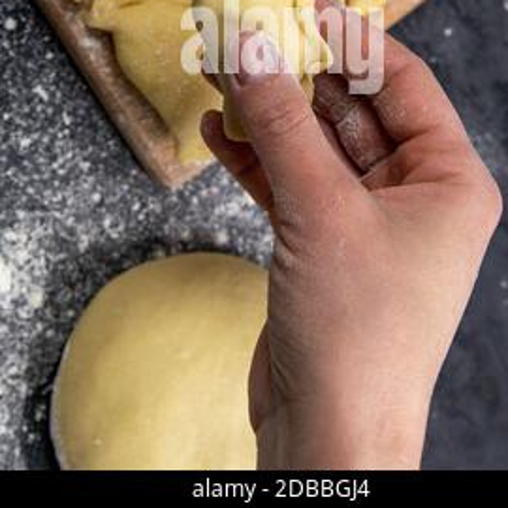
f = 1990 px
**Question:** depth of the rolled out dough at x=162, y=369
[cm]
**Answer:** 91.5

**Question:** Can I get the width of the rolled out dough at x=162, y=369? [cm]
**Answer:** 12.0

